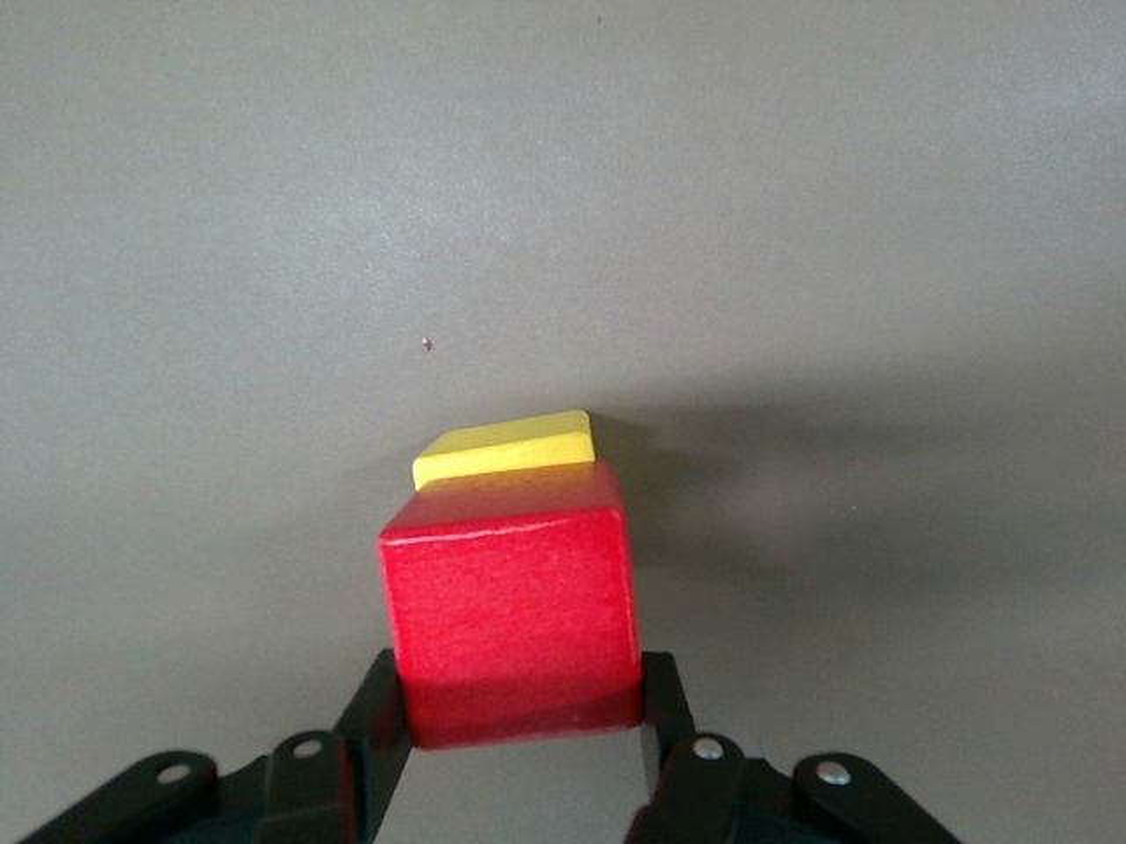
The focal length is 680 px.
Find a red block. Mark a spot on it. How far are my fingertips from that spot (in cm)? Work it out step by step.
Where the fingertips would meet: at (525, 687), depth ≈ 16.4 cm
Red block: at (505, 563), depth ≈ 13.7 cm
Forward = object depth - fingertip depth = 13.7 - 16.4 = -2.7 cm
Right of the fingertips ≈ -0.2 cm
Down from the fingertips ≈ -3.5 cm
Straight-line distance = √(forward² + right² + down²) = √((-2.7)² + (-0.2)² + (-3.5)²) = 4.4 cm
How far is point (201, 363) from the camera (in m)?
0.221
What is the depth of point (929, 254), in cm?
21.5
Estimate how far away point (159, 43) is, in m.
0.203
